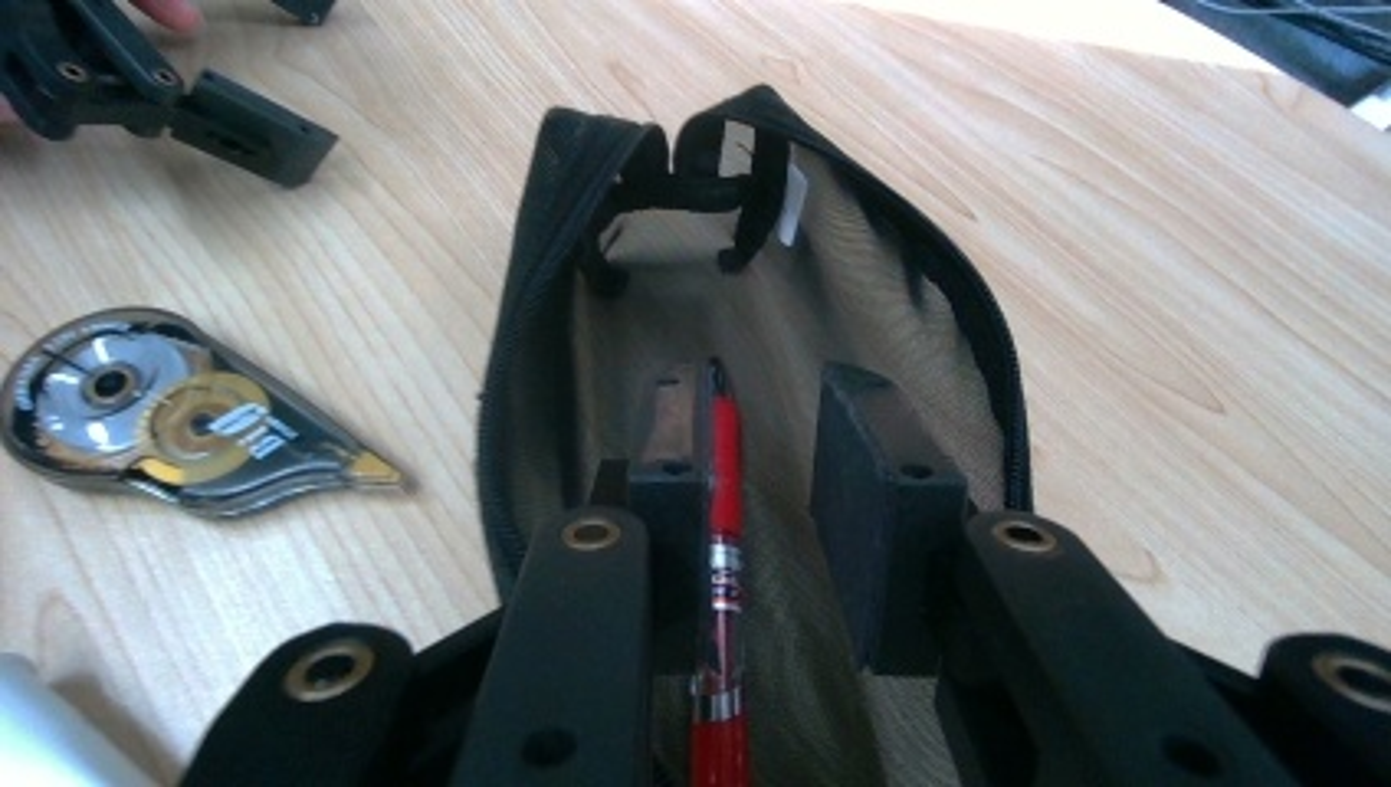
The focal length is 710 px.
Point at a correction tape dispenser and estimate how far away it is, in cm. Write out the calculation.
Location: (168, 414)
Edge pixels: (185, 508), (221, 344)
Apparent size = √((221 − 185)² + (508 − 344)²) = 168 px
Real size ≈ 4.4 cm
Depth = focal length × real size ÷ apparent size = 710 × 4.4 ÷ 168 = 18.6 cm
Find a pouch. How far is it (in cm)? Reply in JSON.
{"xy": [926, 277], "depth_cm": 14.3}
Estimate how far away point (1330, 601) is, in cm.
18.6
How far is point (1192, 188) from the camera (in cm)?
27.0
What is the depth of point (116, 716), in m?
0.153
